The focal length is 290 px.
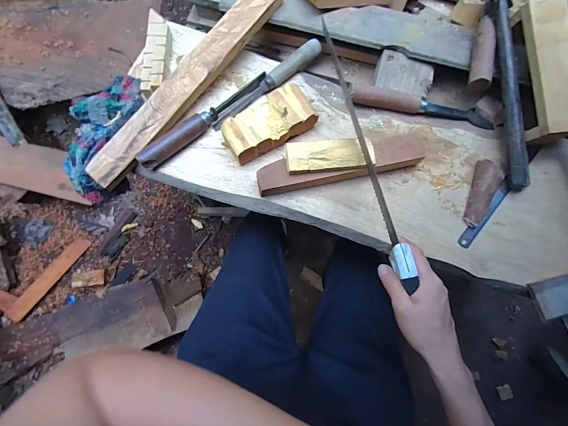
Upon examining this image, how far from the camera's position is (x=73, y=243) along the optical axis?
1087mm

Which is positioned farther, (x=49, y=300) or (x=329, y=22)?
(x=49, y=300)

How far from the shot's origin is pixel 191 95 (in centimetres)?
47.6

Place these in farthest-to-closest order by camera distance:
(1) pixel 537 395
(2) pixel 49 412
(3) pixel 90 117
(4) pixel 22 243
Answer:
1. (4) pixel 22 243
2. (1) pixel 537 395
3. (3) pixel 90 117
4. (2) pixel 49 412

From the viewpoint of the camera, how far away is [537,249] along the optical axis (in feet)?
1.505

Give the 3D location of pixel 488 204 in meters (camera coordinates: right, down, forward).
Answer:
(0.324, -0.014, 0.463)

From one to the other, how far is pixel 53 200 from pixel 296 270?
3.156 feet

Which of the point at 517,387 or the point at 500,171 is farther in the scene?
the point at 517,387

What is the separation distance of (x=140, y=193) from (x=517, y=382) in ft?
4.928

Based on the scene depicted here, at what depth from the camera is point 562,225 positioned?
0.468m

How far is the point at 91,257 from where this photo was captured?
1070 mm

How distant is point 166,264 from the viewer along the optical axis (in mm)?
1076

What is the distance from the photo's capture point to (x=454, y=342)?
32.2 cm

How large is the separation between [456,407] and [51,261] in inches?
50.57

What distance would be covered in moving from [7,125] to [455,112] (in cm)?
110.7

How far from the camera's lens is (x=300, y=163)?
17.00 inches

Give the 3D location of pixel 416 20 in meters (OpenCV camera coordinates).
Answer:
(0.238, -0.345, 0.526)

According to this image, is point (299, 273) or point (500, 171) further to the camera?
point (299, 273)

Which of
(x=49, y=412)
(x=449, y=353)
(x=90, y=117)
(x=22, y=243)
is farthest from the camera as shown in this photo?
(x=22, y=243)

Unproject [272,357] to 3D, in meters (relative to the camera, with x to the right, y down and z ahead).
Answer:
(-0.018, 0.215, 0.434)

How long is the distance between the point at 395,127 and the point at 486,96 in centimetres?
18.9

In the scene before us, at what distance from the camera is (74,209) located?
112.9 cm

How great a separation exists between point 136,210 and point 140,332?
18.80 inches
